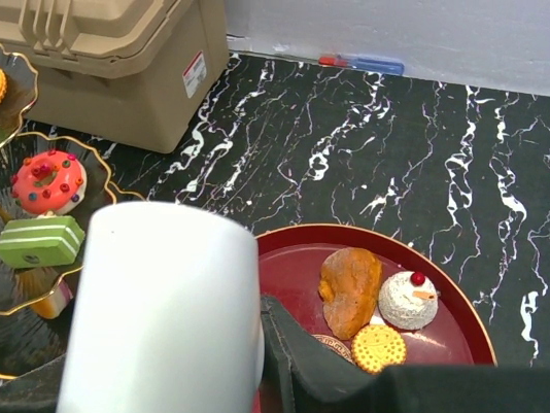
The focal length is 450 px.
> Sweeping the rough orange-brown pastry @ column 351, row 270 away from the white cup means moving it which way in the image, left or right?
right
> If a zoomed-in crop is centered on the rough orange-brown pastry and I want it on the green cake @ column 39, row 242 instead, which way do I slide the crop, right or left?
left
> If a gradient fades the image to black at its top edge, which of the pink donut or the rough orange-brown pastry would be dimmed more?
the pink donut
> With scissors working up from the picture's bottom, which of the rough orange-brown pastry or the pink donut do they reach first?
the rough orange-brown pastry
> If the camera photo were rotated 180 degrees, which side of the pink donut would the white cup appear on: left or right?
left
